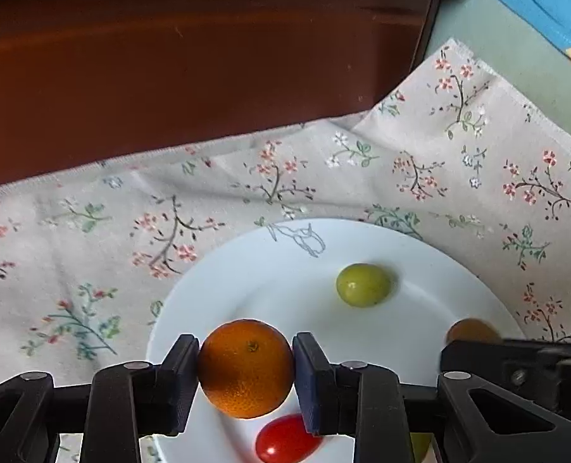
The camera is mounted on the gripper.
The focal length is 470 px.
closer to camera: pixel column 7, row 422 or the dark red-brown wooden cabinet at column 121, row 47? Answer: Pixel column 7, row 422 is nearer the lens.
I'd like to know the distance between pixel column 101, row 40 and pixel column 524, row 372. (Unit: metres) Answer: roughly 0.248 metres
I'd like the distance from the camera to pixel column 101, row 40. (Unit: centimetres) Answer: Estimated at 22.8 centimetres.
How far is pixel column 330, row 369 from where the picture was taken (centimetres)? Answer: Estimated at 11.5 centimetres.
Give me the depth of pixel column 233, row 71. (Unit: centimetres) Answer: Its depth is about 29.2 centimetres.
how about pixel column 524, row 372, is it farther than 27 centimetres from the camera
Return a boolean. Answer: false
